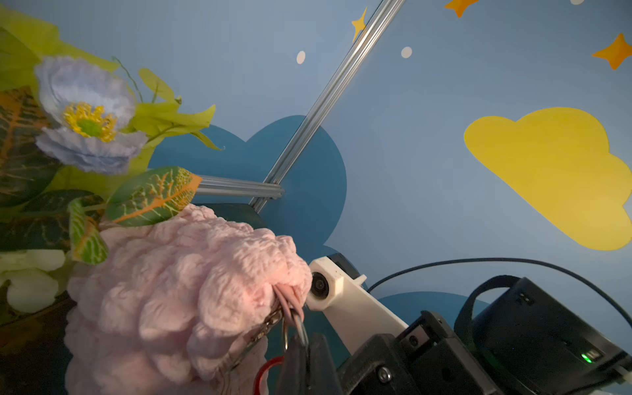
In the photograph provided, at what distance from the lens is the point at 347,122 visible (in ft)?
2.04

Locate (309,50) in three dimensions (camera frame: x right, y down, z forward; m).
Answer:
(-0.005, -0.329, 0.474)

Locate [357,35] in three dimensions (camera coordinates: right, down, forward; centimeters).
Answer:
(11.4, -41.8, 55.1)

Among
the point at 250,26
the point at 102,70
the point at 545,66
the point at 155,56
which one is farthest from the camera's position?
the point at 545,66

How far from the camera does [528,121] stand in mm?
459

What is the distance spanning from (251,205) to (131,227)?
559 mm

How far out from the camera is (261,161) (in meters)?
0.60

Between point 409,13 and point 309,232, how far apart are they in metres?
0.59

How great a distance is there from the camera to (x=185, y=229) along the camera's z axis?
0.480ft

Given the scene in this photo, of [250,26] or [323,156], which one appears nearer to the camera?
[250,26]

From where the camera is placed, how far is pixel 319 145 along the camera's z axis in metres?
0.66

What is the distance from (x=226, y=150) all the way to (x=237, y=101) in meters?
0.11

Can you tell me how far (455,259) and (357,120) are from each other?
413 millimetres

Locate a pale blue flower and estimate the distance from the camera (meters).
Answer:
[86,116], 0.117 meters

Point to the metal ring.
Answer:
(300, 328)

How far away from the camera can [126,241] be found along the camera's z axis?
0.14m

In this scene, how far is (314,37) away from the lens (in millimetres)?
461

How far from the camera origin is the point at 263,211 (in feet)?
2.47

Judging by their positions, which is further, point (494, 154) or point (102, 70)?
point (494, 154)
